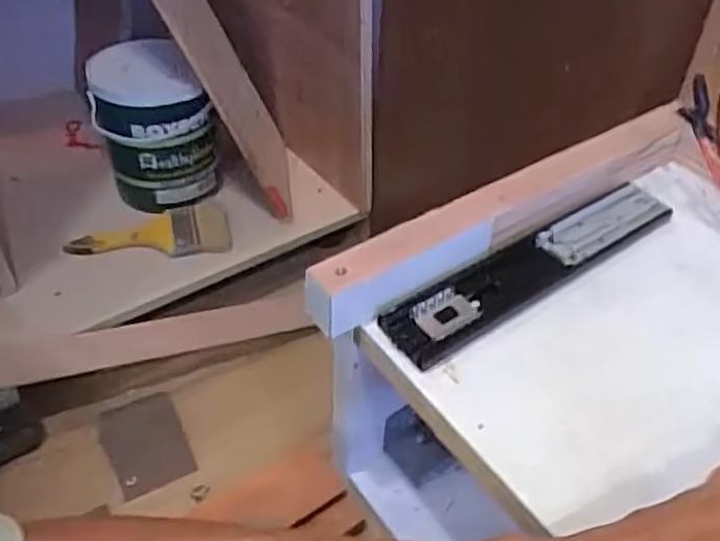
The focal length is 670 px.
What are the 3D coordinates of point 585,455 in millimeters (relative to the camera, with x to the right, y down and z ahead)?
(120, 98, 357)

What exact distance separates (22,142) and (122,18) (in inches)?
11.48

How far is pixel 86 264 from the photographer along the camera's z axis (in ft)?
3.474

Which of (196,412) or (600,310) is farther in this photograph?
(196,412)

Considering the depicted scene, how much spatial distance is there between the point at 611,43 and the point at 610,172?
24.29 inches

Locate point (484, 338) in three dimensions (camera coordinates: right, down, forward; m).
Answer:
(0.077, 0.041, 0.410)

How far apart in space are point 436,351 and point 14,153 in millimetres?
1069

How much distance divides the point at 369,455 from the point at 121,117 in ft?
2.263

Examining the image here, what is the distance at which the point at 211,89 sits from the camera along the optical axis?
1.012m

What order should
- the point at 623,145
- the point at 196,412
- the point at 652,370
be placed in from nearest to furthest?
1. the point at 652,370
2. the point at 623,145
3. the point at 196,412

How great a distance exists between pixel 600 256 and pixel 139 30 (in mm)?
950

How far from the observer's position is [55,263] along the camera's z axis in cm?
105.6

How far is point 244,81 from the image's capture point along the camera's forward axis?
103.5cm

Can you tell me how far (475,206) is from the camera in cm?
44.4

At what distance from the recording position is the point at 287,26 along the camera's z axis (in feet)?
3.718

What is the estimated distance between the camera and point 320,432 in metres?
1.021

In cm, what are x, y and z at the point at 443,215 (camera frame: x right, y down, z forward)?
(5.5, -3.6, 43.8)

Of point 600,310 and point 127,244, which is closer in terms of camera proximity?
point 600,310

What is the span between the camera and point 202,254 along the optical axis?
1050 mm

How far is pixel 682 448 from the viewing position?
1.191 ft

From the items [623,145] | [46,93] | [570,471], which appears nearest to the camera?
[570,471]

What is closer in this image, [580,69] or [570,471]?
[570,471]

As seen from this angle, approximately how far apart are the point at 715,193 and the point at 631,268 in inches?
5.61
